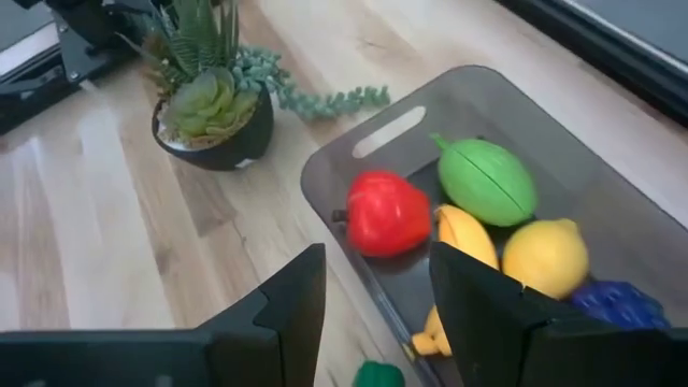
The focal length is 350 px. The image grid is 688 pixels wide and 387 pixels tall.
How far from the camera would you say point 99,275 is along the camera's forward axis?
1.018ft

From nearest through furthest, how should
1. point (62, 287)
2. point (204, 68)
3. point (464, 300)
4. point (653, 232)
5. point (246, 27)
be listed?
1. point (464, 300)
2. point (653, 232)
3. point (204, 68)
4. point (62, 287)
5. point (246, 27)

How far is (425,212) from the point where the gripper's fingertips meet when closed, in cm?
12.7

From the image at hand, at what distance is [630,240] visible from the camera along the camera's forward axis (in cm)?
22.7

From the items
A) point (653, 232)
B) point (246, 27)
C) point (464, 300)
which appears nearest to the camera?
point (464, 300)

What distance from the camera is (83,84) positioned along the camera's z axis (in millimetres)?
414

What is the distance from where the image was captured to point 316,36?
37.7 centimetres

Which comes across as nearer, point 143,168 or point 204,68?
point 204,68

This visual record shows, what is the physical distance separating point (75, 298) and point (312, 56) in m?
0.318

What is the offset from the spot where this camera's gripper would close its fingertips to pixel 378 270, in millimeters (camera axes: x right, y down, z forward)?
(14, 36, 147)

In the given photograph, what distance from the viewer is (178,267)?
0.296 meters

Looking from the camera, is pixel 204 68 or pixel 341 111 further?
pixel 341 111

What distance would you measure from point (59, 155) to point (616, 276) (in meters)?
0.532

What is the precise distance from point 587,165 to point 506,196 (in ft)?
0.182

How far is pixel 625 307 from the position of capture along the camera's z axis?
17.4cm

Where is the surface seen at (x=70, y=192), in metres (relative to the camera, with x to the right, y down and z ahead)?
(-0.286, -0.003, 0.361)

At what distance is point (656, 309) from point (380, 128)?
0.174 metres

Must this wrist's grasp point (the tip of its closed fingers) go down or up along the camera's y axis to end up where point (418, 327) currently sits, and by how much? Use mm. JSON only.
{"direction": "down", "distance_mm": 70}

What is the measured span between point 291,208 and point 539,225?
0.184 metres

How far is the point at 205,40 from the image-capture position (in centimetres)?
26.5

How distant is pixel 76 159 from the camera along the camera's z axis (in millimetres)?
381

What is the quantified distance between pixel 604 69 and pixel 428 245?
8.17 inches

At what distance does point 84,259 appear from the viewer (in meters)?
0.321

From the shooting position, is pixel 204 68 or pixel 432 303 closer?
pixel 432 303

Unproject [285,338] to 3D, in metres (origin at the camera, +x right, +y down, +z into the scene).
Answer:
(-0.011, 0.025, 0.062)

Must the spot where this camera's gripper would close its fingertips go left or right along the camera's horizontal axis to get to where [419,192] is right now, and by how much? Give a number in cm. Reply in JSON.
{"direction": "right", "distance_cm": 4.0}

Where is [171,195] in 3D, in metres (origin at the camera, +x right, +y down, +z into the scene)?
(-0.165, -0.001, 0.331)
